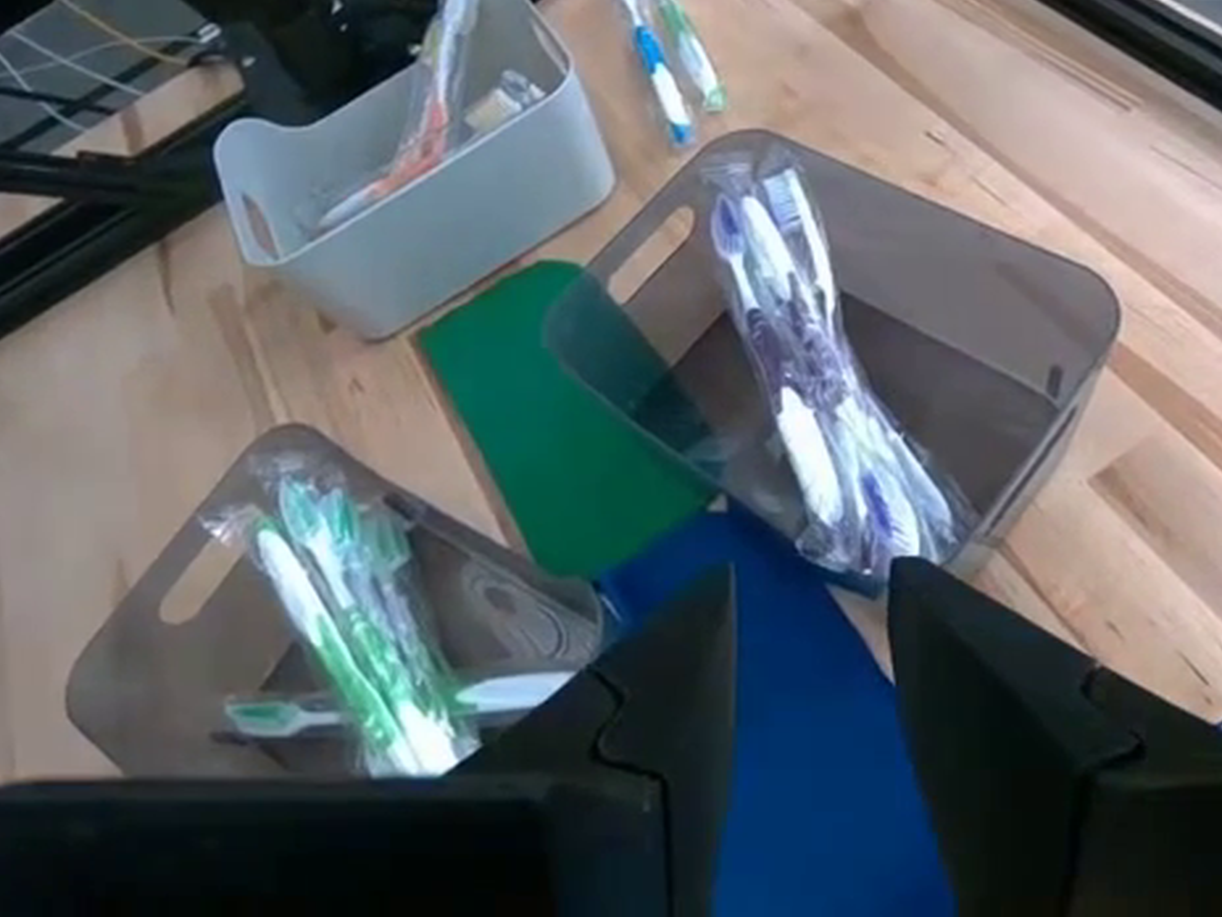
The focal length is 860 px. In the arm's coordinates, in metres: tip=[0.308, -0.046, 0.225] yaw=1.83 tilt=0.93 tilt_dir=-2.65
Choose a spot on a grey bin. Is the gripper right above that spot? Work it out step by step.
Grey bin: pixel (981, 322)
Where the gripper would land: (972, 814)
Gap right in the image ≈ 0.030 m
Gap up in the image ≈ 0.193 m
Image right, in the arm's axes = (cos(yaw), sin(yaw)) = (cos(1.83), sin(1.83)) = (-0.256, 0.967)
Image up, in the arm's axes = (-sin(yaw), cos(yaw)) = (-0.967, -0.256)
Move = gap right × image right + gap up × image up = 0.030 × (-0.256, 0.967) + 0.193 × (-0.967, -0.256) = (-0.194, -0.020) m
Target = tip + move = (0.308, -0.046) + (-0.194, -0.020) = (0.114, -0.066) m
Length of the move = √((-0.194)² + (-0.020)²) = 0.195 m
Lined up (within 0.02 m)? 0.195 ≥ 0.02, so no
